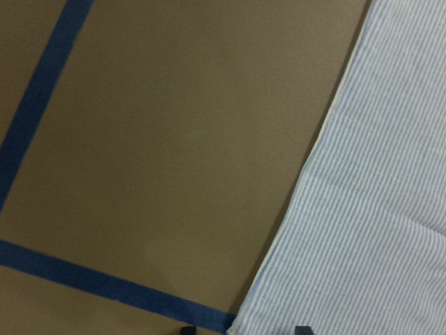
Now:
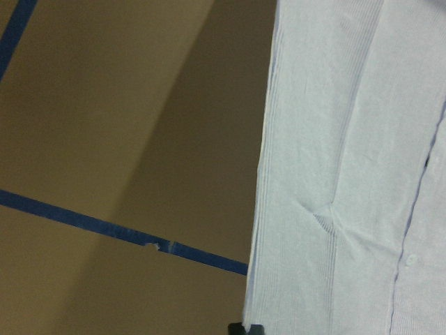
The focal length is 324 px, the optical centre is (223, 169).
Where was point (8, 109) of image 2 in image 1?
[69, 122]
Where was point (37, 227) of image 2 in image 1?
[107, 314]
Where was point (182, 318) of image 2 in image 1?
out of view
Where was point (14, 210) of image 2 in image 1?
[74, 286]
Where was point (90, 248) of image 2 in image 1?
out of view
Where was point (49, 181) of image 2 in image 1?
[128, 239]
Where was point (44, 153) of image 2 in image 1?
[122, 193]
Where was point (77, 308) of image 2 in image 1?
out of view
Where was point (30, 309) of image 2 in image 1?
out of view
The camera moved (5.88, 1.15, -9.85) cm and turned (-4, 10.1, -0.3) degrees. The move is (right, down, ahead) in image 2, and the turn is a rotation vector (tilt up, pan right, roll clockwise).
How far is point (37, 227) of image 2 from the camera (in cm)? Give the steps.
Match in image 1: (107, 314)
Lens distortion: small
With the camera's turn undone = (107, 314) rotated by (4, -10.1, 0.3) degrees = (41, 298)
Shift in y = 298 − 227 = 71 px
Pixels from centre = 298 − 169 = 129 px
Depth = (focal length × move down − pixels from centre × move ahead) ÷ shift = (324 × 1.15 − 129 × (-9.85)) ÷ 71 = (372.6 − (-1270.65)) ÷ 71 = 1643.25 ÷ 71 = 23.1 cm
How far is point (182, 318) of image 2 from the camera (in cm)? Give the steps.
Match in image 1: out of view, so can't triangulate
Depth ≈ 27.6 cm
